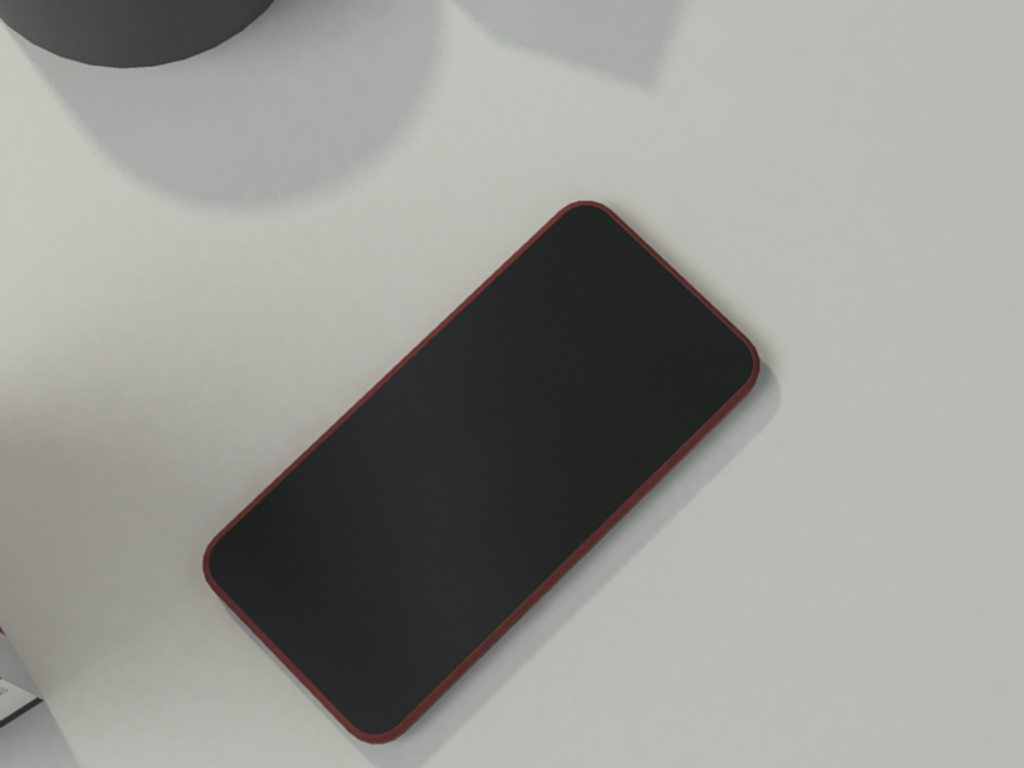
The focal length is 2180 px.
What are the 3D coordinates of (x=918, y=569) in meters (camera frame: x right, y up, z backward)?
(0.112, -0.051, -0.598)

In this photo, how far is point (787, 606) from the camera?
59.6 cm

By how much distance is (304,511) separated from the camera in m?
0.60

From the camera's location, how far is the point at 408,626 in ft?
1.93

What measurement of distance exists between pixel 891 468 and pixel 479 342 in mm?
120

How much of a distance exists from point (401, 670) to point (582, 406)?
0.09 m

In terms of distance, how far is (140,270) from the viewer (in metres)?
0.62

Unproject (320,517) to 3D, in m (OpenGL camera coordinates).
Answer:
(-0.052, -0.037, -0.597)

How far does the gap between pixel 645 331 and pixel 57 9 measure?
18.6 centimetres

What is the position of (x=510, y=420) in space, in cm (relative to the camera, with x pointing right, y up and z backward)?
(0.0, -1.0, -60.2)

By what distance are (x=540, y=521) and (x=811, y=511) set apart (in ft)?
0.25

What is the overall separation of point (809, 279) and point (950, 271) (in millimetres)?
40

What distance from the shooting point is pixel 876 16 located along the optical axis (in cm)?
64.0

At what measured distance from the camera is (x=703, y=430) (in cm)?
60.1

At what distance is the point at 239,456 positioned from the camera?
610 mm

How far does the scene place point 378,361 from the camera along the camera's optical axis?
0.62m

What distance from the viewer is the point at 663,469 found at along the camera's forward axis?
1.965 feet

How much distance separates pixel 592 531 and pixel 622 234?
8.6cm
